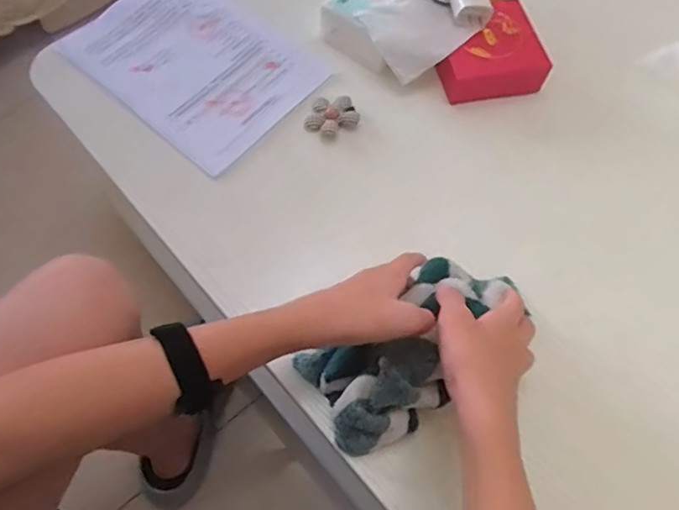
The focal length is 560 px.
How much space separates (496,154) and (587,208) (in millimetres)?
122

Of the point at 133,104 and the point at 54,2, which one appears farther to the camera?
the point at 54,2

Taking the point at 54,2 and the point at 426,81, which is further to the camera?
the point at 54,2

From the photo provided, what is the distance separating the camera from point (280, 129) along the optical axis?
63.3 centimetres

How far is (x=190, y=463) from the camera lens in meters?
0.800

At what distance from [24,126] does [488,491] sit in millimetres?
1044

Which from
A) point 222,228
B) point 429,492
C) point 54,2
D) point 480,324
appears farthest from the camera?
point 54,2

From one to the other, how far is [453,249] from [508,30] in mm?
268

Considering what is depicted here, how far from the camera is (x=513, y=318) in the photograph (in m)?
0.483

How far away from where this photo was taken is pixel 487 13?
0.644 m

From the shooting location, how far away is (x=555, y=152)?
68.8 cm

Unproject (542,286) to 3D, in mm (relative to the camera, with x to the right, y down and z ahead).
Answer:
(236, 34, 675)

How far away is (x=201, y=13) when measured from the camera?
691 mm

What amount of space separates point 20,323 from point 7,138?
0.771 meters

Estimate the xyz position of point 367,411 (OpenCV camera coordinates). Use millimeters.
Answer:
(22, 130, 486)

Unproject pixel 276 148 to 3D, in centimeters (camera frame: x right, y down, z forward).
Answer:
(-7.2, -12.2, 62.8)

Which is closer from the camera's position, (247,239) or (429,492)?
(429,492)

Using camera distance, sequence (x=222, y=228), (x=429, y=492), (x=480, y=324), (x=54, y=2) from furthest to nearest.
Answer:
(x=54, y=2), (x=222, y=228), (x=429, y=492), (x=480, y=324)

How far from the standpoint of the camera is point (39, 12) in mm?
980

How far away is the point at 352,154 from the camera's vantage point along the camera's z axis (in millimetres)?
658

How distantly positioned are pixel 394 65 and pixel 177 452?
0.573 m

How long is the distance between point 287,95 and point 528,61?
0.928 ft

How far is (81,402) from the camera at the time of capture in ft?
1.202
